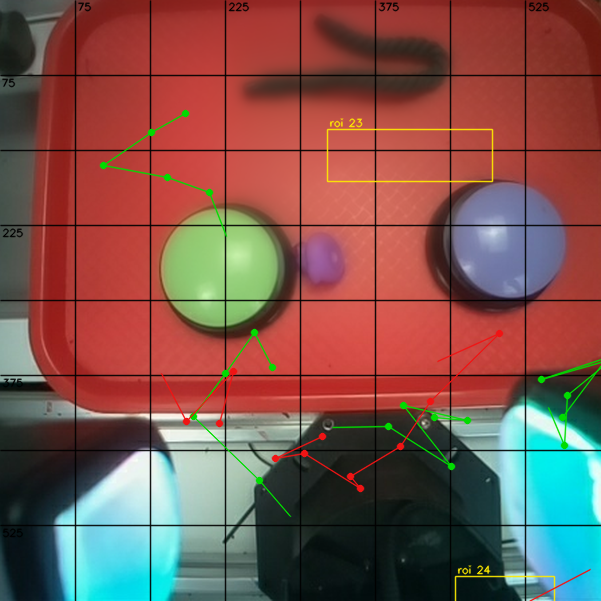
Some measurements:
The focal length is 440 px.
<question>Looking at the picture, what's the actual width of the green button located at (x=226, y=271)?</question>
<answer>7.1 centimetres.</answer>
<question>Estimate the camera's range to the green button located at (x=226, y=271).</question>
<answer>25.7 centimetres.</answer>
